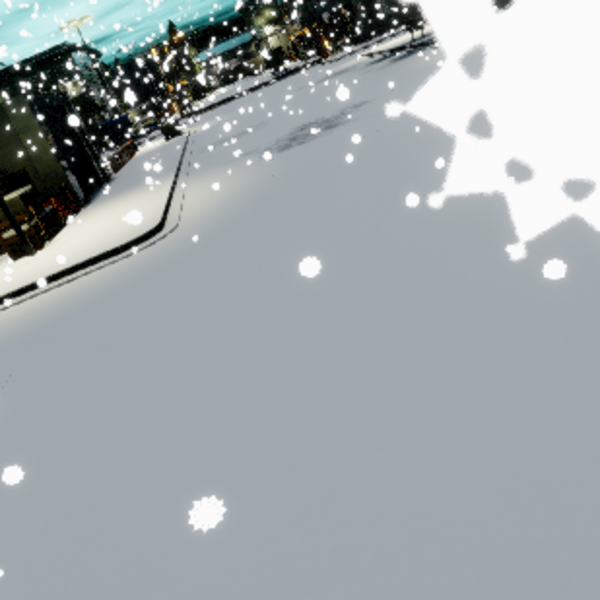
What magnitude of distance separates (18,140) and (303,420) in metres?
25.0

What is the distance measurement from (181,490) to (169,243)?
1030cm

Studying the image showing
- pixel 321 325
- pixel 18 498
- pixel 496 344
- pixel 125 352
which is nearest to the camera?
pixel 496 344

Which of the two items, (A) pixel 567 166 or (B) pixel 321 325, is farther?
(B) pixel 321 325

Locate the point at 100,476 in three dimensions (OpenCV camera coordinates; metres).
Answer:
(-1.97, 1.75, 6.03)

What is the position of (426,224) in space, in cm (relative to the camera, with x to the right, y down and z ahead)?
(185, -108, 915)

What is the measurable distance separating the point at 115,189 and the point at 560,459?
28.1 metres

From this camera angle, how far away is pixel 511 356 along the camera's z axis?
524 cm

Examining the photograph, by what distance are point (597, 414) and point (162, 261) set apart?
10.7m

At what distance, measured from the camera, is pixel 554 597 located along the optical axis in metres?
3.10

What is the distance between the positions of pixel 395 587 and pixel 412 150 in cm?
1171

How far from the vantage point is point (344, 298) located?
7.79m

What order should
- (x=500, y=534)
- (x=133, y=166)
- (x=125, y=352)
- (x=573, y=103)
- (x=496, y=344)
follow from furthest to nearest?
1. (x=133, y=166)
2. (x=125, y=352)
3. (x=496, y=344)
4. (x=500, y=534)
5. (x=573, y=103)

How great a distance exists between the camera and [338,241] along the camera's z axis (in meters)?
9.98

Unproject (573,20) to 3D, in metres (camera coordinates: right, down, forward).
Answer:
(0.13, -0.13, 0.30)

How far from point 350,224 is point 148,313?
3.71 meters

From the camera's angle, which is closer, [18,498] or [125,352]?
[18,498]

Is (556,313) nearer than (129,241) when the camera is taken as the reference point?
Yes

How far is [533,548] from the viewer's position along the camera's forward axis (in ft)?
11.2

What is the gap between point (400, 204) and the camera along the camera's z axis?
10536mm

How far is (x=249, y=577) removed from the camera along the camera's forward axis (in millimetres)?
4044

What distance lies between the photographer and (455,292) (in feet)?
22.2

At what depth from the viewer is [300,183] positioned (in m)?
15.4
